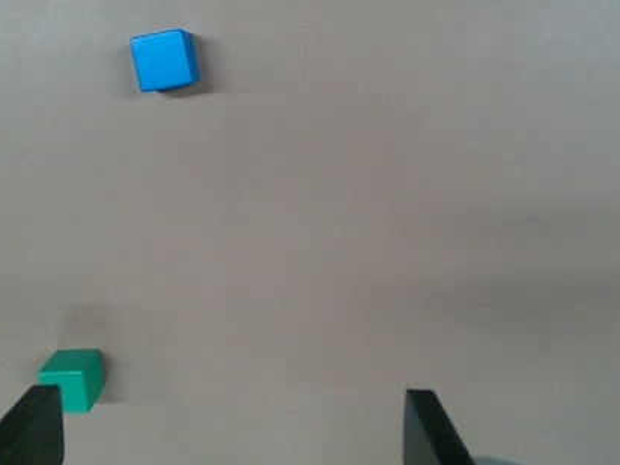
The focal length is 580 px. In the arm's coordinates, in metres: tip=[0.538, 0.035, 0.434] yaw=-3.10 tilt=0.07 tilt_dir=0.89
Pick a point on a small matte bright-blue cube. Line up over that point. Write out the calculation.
Small matte bright-blue cube: at (164, 54)
Where the gripper would land: (282, 178)
Gap right in the image ≈ -0.103 m
Gap up in the image ≈ 0.121 m
Image right, in the arm's axes = (cos(yaw), sin(yaw)) = (cos(-3.10), sin(-3.10)) = (-0.999, -0.042)
Image up, in the arm's axes = (-sin(yaw), cos(yaw)) = (0.042, -0.999)
Move = gap right × image right + gap up × image up = -0.103 × (-0.999, -0.042) + 0.121 × (0.042, -0.999) = (0.108, -0.117) m
Goal = tip + move = (0.538, 0.035) + (0.108, -0.117) = (0.646, -0.082) m
Distance to move = √(0.108² + (-0.117)²) = 0.159 m
Lined up before moving (within 0.02 m)? 0.159 ≥ 0.02, so no
